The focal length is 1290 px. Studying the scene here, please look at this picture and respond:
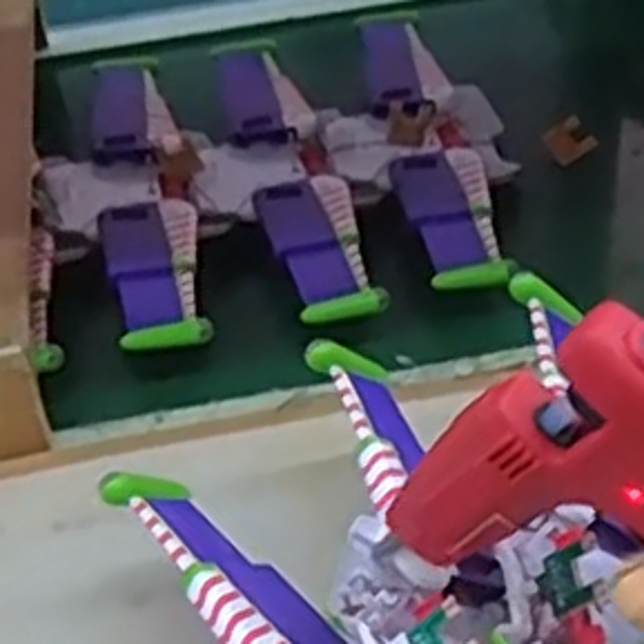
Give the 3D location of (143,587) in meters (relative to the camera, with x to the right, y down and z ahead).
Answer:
(-0.072, 0.107, 0.524)

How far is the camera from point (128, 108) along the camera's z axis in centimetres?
80.5

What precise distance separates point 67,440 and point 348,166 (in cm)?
24.2

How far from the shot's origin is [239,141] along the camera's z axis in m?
0.777

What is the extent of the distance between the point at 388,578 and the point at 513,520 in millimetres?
70

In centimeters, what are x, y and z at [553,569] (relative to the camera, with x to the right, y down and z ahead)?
(7.8, 8.3, 43.0)

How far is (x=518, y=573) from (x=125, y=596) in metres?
0.172

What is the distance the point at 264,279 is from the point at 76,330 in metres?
0.111

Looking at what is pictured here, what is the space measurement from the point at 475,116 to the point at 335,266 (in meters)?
0.184

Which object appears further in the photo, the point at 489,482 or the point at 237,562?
the point at 237,562

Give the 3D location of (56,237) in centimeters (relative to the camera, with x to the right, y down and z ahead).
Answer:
(-14.4, -4.6, 70.8)

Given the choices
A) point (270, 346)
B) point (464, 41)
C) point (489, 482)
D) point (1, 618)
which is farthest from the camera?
point (464, 41)

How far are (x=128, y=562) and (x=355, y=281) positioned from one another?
19.4 centimetres

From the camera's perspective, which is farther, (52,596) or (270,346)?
(270,346)

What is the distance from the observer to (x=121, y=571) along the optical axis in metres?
0.532

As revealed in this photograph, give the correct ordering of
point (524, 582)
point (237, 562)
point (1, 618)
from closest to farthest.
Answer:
point (524, 582)
point (237, 562)
point (1, 618)

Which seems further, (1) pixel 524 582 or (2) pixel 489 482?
(1) pixel 524 582

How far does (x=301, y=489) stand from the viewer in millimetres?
565

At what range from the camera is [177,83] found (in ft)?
2.756

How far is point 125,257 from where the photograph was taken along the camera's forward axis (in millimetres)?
679

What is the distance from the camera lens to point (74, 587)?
53.1 centimetres

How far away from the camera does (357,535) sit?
0.440m

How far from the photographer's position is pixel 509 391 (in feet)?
1.211
